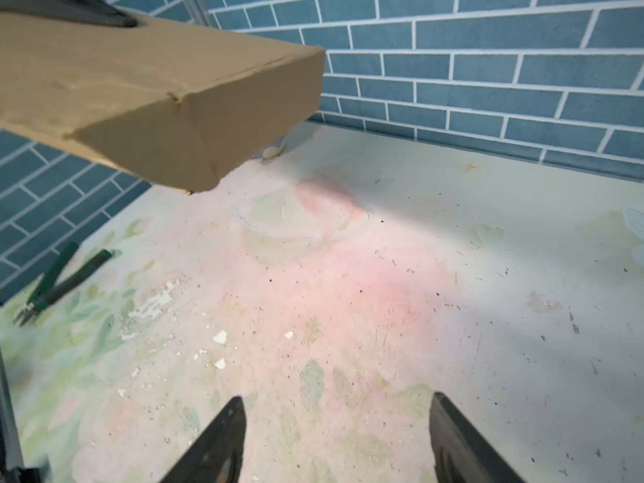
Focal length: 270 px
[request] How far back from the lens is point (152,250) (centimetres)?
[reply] ~54.2 centimetres
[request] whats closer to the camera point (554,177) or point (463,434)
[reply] Point (463,434)
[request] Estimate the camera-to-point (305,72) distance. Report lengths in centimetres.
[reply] ~19.3 centimetres
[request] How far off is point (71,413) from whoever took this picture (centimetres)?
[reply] ~37.1 centimetres
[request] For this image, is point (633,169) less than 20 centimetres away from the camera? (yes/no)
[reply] No
